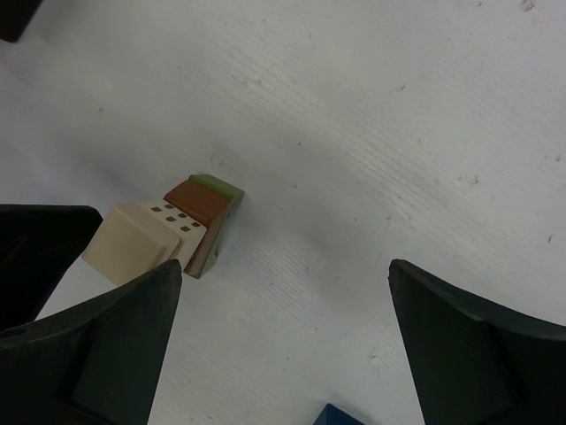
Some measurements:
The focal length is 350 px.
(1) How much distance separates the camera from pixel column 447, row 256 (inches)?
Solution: roughly 8.8in
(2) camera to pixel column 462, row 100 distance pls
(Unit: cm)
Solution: roughly 21.0cm
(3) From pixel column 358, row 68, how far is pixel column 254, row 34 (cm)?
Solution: roughly 7.1cm
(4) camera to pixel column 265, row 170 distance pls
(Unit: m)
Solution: roughly 0.233m
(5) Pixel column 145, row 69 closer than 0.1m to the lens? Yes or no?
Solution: no
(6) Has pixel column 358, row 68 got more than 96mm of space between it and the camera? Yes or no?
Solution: yes
